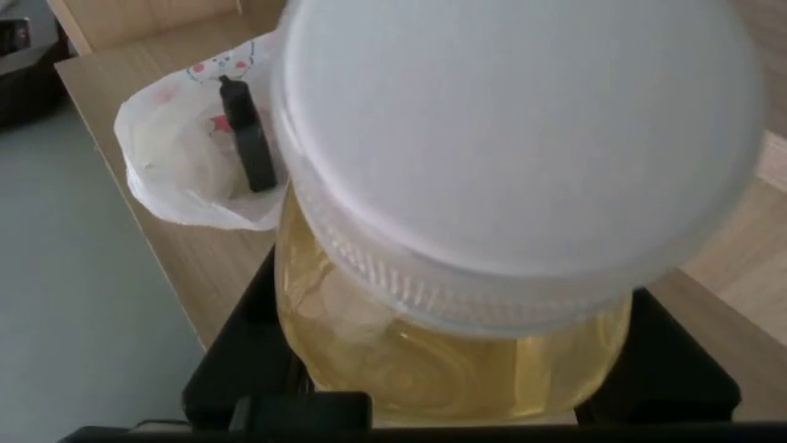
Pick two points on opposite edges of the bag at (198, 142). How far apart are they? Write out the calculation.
Actual span ≈ 17.0 cm
Endpoints: (192, 65), (206, 225)
Apparent span = √((206 - 192)² + (225 - 65)²) = 161 px
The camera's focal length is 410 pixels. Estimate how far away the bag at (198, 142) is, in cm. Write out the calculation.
Distance = focal length × actual span / apparent span = 410 × 17.0 / 161 = 43.3 cm
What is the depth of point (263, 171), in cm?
48.4
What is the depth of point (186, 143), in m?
0.472
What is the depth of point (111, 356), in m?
1.033
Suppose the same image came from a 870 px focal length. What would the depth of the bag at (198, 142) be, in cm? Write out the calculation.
Distance = focal length × actual span / apparent span = 870 × 17.0 / 161 = 91.9 cm
